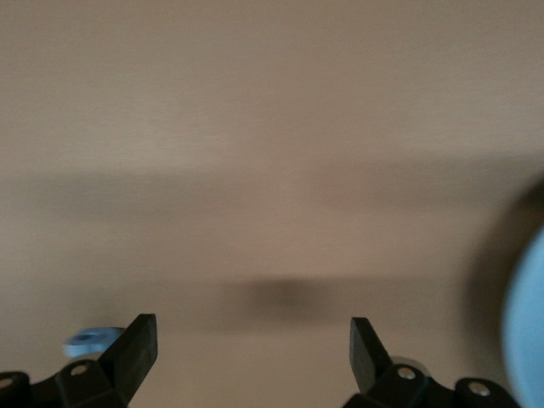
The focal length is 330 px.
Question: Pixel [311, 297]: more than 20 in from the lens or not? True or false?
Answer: false

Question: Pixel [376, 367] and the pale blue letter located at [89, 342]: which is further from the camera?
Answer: pale blue letter located at [89, 342]

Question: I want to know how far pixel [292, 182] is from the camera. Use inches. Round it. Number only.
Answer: 8

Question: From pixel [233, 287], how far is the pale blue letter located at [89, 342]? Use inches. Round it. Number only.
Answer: 4

